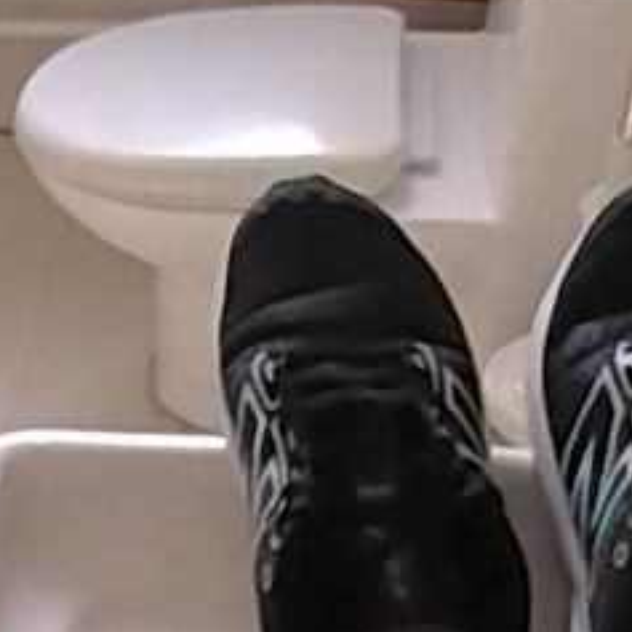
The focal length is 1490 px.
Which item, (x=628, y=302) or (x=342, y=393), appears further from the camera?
(x=628, y=302)

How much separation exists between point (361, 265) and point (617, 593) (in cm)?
16.3

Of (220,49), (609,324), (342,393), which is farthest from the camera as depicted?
(220,49)

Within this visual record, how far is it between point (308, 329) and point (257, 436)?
5.2cm

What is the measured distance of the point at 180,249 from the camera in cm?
155.2

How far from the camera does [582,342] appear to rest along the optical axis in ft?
1.950

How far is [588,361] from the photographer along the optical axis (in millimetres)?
587

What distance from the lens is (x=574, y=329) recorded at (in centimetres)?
59.7

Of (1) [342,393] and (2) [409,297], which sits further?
(2) [409,297]

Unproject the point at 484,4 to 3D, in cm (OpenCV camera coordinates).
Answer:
(23.8, -44.2, 211.1)

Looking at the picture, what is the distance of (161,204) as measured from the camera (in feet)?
4.954

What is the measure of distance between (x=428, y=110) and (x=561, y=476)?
1.221 meters

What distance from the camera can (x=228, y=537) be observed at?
61.4 centimetres

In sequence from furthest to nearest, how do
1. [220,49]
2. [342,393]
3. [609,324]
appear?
[220,49] → [609,324] → [342,393]

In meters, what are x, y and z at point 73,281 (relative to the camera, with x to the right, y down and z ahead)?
(-0.366, -0.052, 2.228)

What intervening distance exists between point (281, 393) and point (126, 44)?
1.275 metres

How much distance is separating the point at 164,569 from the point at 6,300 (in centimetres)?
169.5

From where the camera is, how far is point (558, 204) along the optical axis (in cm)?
143.7

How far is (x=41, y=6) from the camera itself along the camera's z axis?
2209 mm

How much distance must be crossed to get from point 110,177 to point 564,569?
1027mm

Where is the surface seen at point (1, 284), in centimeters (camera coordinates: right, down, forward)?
(-48.5, -4.9, 226.7)

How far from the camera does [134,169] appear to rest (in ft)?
4.951
